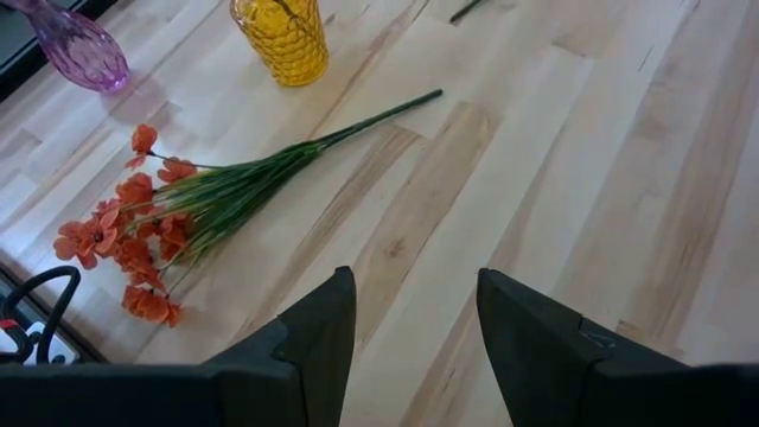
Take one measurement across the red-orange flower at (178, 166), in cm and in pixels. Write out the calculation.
Actual size: about 2.9 cm
Opposite edges: (158, 175), (191, 162)
Apparent size = sqrt((191 - 158)^2 + (175 - 162)^2) = 35 px
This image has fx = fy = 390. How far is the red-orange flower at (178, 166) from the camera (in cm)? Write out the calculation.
Depth = focal length * actual size / apparent size = 390 * 2.9 / 35 = 32.3 cm
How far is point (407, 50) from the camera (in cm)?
37.2
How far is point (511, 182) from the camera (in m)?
0.30
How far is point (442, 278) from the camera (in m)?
0.28
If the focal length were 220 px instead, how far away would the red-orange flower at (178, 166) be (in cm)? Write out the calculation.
Depth = focal length * actual size / apparent size = 220 * 2.9 / 35 = 18.2 cm
